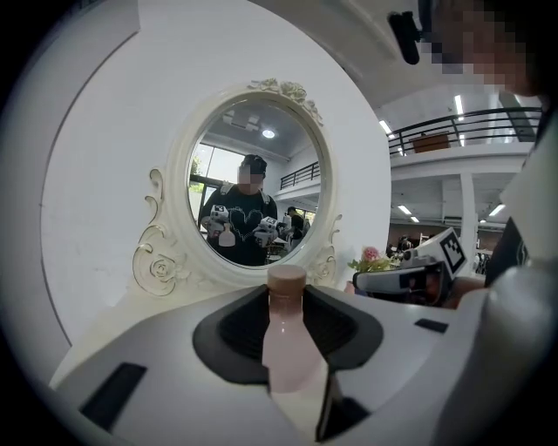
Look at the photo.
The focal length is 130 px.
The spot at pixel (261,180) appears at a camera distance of 406mm.
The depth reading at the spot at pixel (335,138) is 506mm.
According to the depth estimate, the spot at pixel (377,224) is 767mm from the camera.
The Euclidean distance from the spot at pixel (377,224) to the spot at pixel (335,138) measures 618mm.
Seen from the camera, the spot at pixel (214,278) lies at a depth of 302mm.
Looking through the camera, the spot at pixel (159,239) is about 242mm away.
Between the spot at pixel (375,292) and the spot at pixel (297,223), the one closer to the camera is the spot at pixel (375,292).
